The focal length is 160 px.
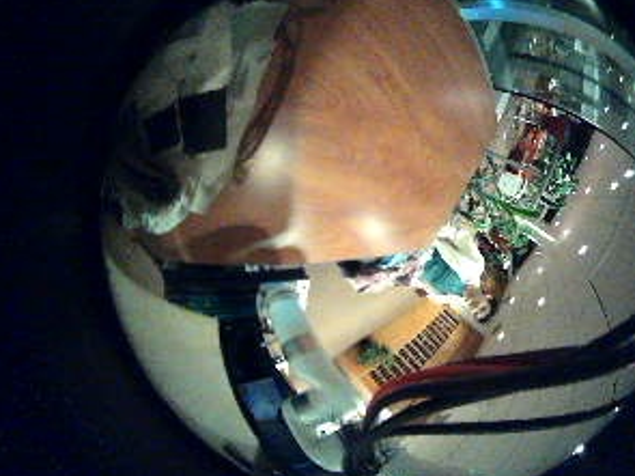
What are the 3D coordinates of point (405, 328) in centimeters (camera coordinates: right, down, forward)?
(240.9, 293.3, 420.7)

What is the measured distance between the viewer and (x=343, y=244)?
1.116ft

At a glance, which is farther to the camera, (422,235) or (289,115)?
(422,235)

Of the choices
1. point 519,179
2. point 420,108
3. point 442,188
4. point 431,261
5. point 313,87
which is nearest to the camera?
point 313,87

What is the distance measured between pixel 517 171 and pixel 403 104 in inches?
187.60

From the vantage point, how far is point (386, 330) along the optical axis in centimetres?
425.1

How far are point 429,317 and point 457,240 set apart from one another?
5.090 m

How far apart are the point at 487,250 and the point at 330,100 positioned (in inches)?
263.29

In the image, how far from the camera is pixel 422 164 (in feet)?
0.882

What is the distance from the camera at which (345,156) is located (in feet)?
0.721

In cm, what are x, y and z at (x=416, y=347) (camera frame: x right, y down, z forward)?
(257.3, 353.2, 384.0)

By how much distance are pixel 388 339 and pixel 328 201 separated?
5199 mm

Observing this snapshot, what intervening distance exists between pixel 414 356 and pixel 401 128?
5.668 metres

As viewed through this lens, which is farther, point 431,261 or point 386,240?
point 431,261

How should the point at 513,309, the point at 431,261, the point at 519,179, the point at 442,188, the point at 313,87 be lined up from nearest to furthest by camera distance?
the point at 313,87 → the point at 442,188 → the point at 431,261 → the point at 519,179 → the point at 513,309

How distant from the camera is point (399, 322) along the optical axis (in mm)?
4386

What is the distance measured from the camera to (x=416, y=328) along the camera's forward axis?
4138 mm

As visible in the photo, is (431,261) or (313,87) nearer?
(313,87)

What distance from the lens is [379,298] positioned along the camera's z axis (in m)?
2.829

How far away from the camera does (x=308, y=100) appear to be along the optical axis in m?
0.160

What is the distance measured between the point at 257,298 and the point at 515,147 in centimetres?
559.4

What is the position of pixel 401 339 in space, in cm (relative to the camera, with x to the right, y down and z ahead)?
(213.2, 311.9, 398.9)

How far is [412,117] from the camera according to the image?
0.638 ft
